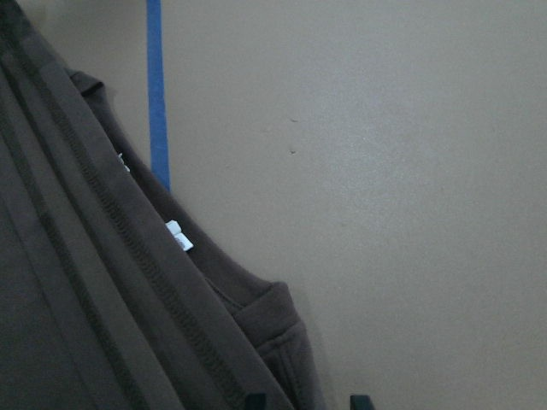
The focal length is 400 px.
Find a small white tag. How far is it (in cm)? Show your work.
Position in the image: (173, 226)
Edges: (169, 221), (189, 248)
Span in pixels = sqrt((189 - 169)**2 + (248 - 221)**2) = 34 px
Physical span ~ 1.8 cm
Depth = focal length * physical span / span in pixels = 400 * 1.8 / 34 = 21.2 cm
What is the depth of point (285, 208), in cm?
20.6
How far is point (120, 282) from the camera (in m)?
0.192
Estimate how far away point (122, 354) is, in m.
0.176
